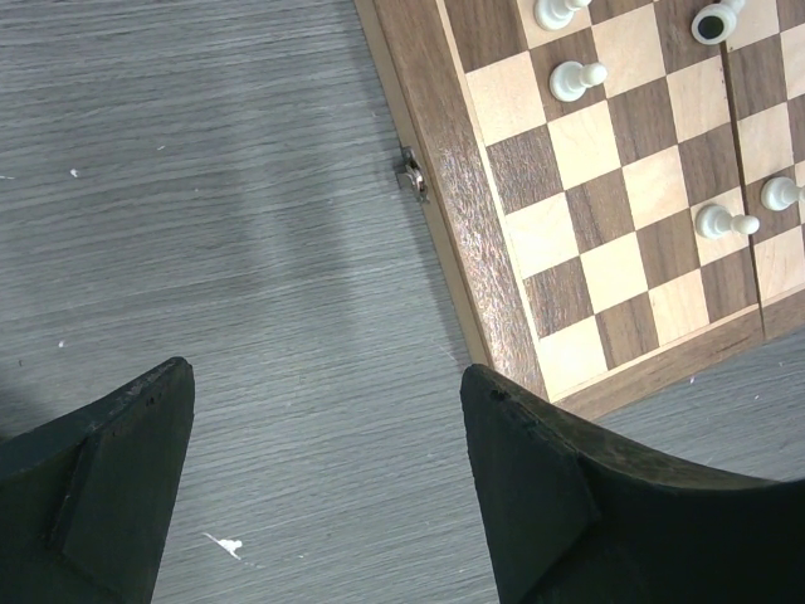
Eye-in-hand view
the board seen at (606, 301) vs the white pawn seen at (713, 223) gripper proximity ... The board.
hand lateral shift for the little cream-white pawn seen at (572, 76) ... Right 10.0 cm.
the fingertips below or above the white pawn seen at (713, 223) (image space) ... Below.
